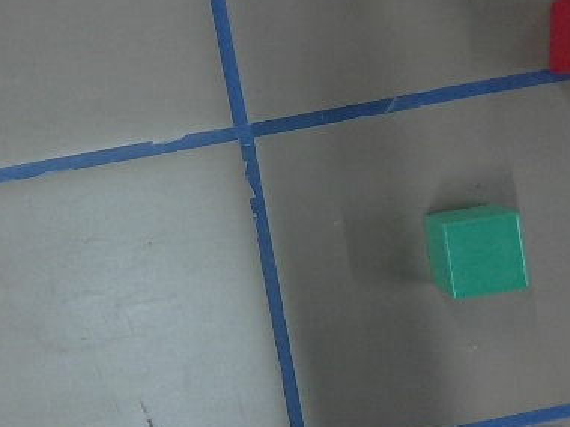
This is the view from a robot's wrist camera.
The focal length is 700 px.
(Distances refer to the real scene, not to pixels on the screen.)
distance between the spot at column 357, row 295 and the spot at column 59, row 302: 21.0 centimetres.
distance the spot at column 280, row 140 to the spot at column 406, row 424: 22.4 centimetres.
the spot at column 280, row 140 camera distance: 48.2 centimetres.
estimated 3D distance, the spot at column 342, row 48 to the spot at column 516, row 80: 12.3 centimetres.
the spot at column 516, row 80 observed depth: 48.7 centimetres.
